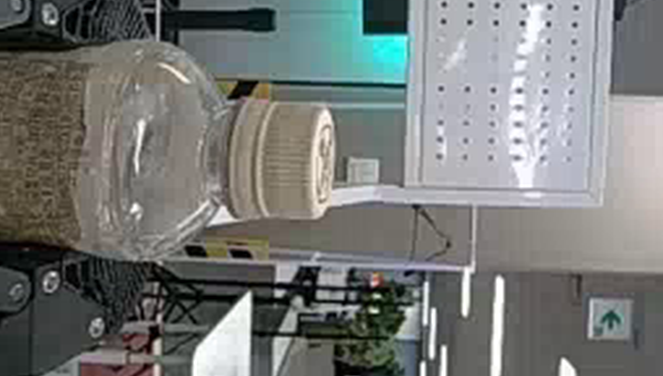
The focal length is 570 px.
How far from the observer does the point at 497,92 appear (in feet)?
1.731

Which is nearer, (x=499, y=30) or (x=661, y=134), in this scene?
(x=499, y=30)

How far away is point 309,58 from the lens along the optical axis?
7.191ft

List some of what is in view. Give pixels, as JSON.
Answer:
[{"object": "clear bottle", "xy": [155, 147]}, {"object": "cream cap", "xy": [280, 160]}]

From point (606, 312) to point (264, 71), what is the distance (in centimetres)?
219.9

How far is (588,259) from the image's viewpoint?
211.7 cm

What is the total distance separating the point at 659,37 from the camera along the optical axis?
2.732m

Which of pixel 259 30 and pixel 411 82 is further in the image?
pixel 259 30

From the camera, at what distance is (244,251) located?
87.41 inches

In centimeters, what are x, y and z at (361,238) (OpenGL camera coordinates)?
(11.7, -19.1, -219.8)

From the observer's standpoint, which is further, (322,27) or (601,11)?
(322,27)

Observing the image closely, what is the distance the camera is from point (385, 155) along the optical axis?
216.2 cm

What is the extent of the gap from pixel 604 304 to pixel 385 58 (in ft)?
6.122

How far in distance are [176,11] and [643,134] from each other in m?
1.718

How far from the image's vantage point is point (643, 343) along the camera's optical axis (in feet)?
9.523

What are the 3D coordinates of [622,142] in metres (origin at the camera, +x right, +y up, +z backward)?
(1.093, 0.172, -2.077)

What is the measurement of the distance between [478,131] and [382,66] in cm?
169.6

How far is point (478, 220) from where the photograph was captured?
212.4 centimetres
